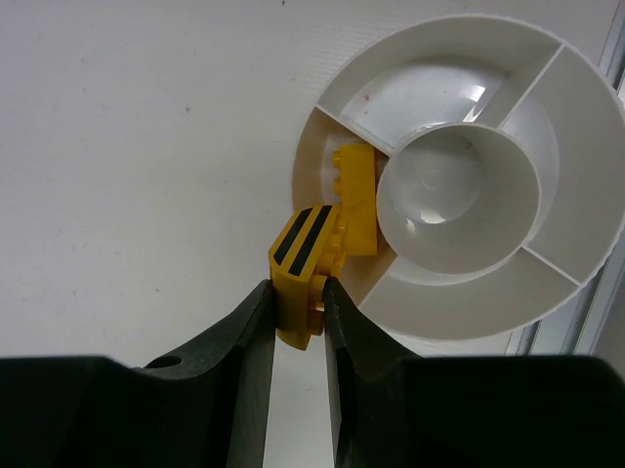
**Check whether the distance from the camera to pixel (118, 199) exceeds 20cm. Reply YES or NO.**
YES.

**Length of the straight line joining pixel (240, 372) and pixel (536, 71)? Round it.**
16cm.

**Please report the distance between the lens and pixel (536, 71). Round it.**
16cm.

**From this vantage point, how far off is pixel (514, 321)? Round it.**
18cm.

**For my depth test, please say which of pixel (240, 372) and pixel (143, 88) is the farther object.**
Pixel (143, 88).

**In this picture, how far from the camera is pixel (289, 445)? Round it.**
34cm.

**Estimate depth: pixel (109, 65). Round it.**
29cm.

